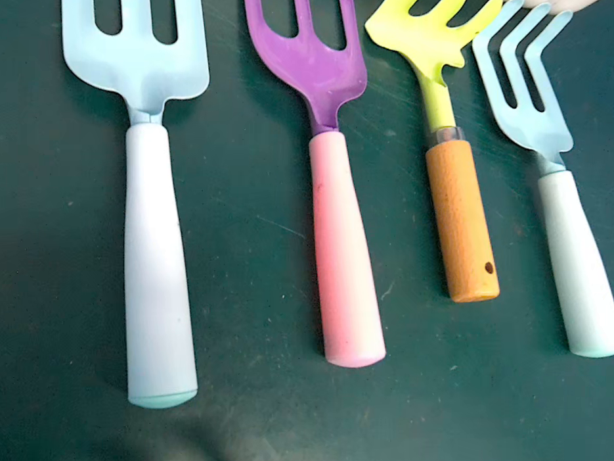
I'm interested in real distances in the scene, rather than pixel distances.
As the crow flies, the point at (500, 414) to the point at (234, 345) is 15.1cm.
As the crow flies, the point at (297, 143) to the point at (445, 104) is 9.1cm.
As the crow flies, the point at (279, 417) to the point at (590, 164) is 27.8cm.
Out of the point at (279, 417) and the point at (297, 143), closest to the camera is the point at (279, 417).
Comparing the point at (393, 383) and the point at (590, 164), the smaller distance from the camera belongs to the point at (393, 383).
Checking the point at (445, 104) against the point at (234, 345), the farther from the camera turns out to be the point at (445, 104).
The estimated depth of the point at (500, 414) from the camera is 25.2cm.
